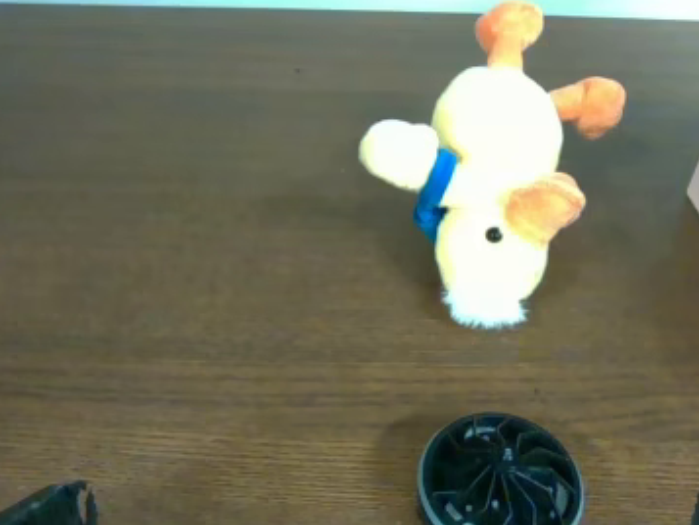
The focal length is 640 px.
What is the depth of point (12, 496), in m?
0.22
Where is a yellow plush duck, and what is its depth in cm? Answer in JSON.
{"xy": [492, 171], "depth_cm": 27.0}
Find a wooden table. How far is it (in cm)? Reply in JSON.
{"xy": [61, 273], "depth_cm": 30.0}
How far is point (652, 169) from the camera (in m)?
0.37
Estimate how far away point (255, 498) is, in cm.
21.8
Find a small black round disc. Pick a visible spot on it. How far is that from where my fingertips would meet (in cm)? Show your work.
Where the fingertips would meet: at (390, 516), depth ≈ 9.5 cm
Small black round disc: at (498, 496), depth ≈ 19.6 cm
Forward = object depth - fingertip depth = 19.6 - 9.5 = 10.1 cm
Right of the fingertips ≈ 3.2 cm
Down from the fingertips ≈ 2.9 cm
Straight-line distance = sqrt(forward^2 + right^2 + down^2) = sqrt(10.1^2 + 3.2^2 + 2.9^2) = 11.0 cm
